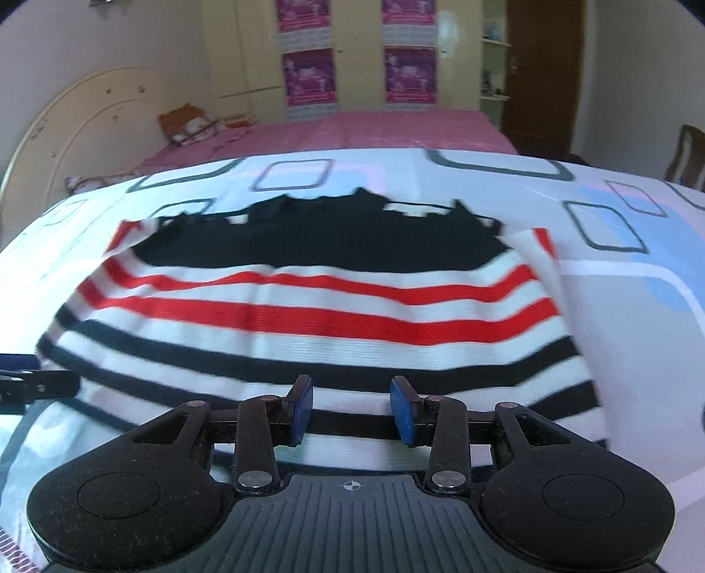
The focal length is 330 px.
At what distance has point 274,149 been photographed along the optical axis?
1.40 metres

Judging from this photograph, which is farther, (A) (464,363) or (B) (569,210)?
(B) (569,210)

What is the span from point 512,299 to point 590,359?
74mm

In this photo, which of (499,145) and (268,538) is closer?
(268,538)

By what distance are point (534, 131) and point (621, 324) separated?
316.3 cm

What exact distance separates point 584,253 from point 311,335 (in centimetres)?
28.1

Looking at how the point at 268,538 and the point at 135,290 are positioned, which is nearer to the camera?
the point at 268,538

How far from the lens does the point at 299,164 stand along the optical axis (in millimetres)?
462

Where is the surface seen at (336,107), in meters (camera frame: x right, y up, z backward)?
(-0.127, 1.467, -2.144)

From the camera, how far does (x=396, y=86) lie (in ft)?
6.57

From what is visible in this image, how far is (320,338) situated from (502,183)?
1.123ft

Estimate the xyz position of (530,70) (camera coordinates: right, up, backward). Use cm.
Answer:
(157.0, 207.0, -204.3)

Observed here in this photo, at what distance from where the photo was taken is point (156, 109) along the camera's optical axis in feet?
4.57

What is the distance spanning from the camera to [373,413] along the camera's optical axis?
0.544 ft

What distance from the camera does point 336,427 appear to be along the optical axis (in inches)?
6.37

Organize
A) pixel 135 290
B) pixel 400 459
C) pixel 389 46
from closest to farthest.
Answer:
pixel 400 459, pixel 135 290, pixel 389 46

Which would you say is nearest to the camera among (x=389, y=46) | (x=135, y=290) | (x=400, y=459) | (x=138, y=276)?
(x=400, y=459)

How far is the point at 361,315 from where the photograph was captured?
7.86 inches

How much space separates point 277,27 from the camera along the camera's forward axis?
168.1 centimetres

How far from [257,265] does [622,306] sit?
0.32 metres

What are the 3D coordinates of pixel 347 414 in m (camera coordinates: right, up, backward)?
(-0.003, -0.058, -0.166)

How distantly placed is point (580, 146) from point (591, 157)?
9.64 inches

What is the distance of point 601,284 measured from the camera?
24.0 centimetres
